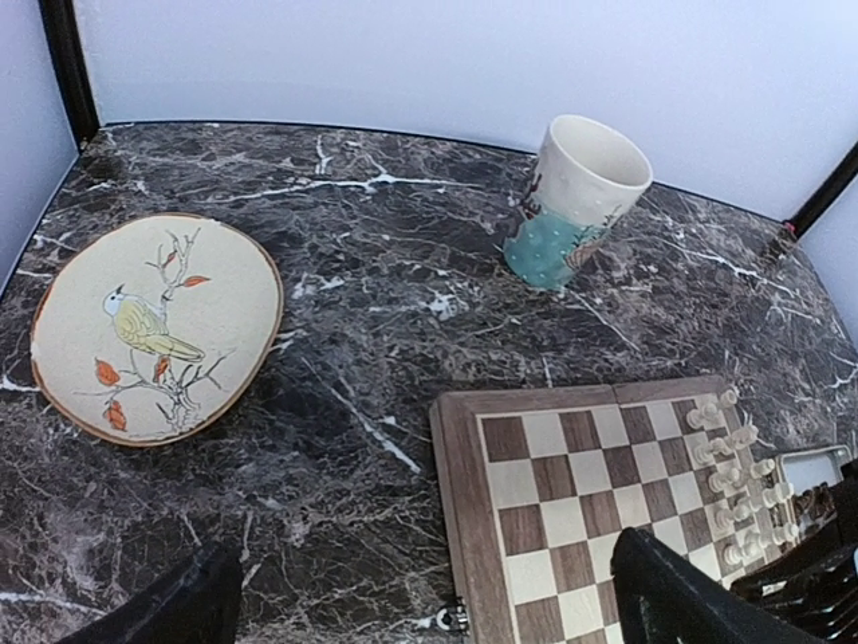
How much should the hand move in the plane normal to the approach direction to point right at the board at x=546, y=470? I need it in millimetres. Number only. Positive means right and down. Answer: (81, 117)
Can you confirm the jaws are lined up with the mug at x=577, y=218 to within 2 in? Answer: no
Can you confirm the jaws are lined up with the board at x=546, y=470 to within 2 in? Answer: no
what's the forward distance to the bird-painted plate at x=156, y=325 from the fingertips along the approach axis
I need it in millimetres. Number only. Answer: 216
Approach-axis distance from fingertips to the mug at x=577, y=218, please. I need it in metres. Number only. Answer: 0.274
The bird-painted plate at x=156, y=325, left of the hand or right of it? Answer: left
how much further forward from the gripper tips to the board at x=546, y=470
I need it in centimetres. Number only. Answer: 16.0
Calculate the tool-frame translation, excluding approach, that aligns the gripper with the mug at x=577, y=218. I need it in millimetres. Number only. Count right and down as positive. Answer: (117, -26)
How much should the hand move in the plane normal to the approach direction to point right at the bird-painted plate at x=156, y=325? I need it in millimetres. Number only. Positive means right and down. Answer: (-199, 38)
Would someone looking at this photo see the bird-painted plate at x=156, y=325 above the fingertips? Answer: yes
